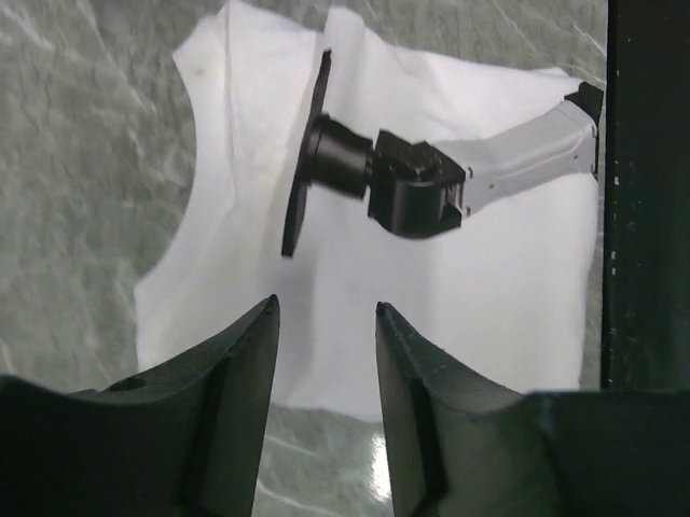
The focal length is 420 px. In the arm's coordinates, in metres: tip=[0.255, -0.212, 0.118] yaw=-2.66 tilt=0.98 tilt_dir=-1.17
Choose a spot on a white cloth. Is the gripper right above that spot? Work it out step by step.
White cloth: at (494, 290)
Spot straight below the gripper: (316, 307)
Error right in the image ≈ 0.097 m
Error up in the image ≈ 0.010 m
Image right, in the arm's axes = (cos(yaw), sin(yaw)) = (cos(-2.66), sin(-2.66)) = (-0.886, -0.463)
Image up, in the arm's axes = (-sin(yaw), cos(yaw)) = (0.463, -0.886)
Move = error right · image right + error up · image up = 0.097 · (-0.886, -0.463) + 0.010 · (0.463, -0.886) = (-0.081, -0.054) m
Target = tip + move = (0.255, -0.212) + (-0.081, -0.054) = (0.174, -0.266) m
Length of the move = √((-0.081)² + (-0.054)²) = 0.097 m
Lined up (within 0.02 m)? 0.097 ≥ 0.02, so no
